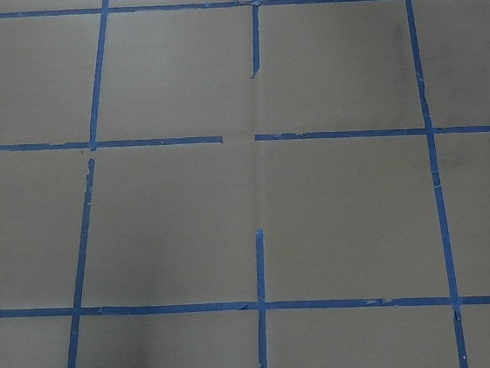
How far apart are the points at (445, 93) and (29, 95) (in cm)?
62.7
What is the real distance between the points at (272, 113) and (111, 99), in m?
0.245
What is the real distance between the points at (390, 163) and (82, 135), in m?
0.449
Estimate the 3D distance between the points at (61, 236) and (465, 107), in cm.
60.0
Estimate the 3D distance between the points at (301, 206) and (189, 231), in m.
0.157
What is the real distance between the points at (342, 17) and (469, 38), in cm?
19.6
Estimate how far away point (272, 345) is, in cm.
76.7
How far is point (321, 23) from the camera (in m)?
0.956
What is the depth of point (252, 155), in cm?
87.0
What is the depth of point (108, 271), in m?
0.815
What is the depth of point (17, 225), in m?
0.851
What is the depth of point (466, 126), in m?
0.873
